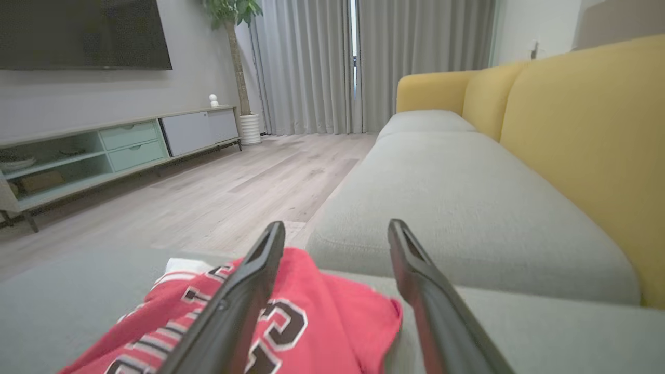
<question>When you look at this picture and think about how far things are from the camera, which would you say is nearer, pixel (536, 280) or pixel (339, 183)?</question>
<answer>pixel (536, 280)</answer>
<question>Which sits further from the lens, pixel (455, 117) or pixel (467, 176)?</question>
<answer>pixel (455, 117)</answer>
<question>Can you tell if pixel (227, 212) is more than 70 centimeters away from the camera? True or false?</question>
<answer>true</answer>
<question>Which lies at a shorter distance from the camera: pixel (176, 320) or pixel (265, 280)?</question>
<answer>pixel (265, 280)</answer>
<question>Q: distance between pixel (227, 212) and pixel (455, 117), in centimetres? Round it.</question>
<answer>approximately 163 centimeters</answer>
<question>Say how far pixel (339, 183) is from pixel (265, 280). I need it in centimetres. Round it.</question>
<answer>approximately 166 centimeters</answer>
